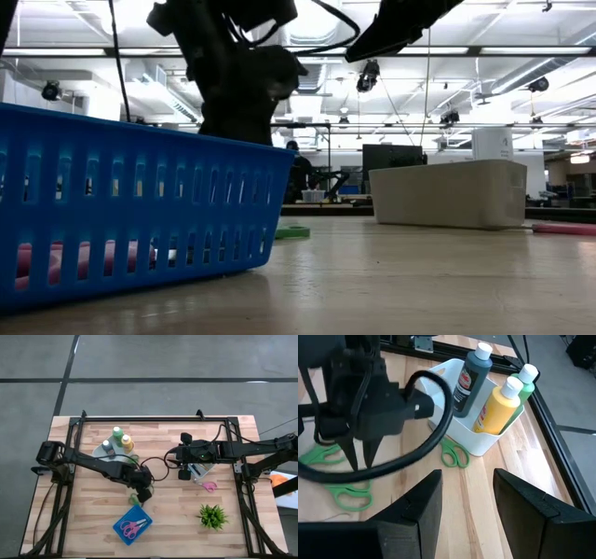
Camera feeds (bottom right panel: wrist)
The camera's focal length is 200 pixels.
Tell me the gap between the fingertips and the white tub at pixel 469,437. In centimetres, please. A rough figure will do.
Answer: Approximately 28 centimetres.
